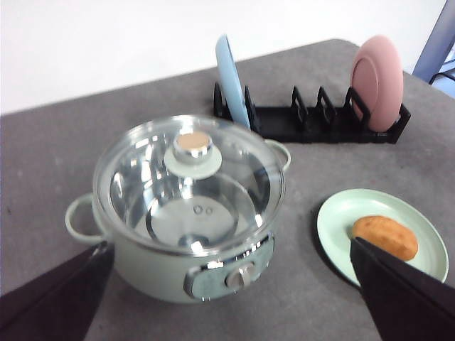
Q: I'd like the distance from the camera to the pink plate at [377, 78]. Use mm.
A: 626 millimeters
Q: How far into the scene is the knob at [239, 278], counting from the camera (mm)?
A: 370 millimeters
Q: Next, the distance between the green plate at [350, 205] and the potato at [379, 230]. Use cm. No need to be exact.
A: 10 centimeters
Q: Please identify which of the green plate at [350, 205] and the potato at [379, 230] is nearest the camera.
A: the potato
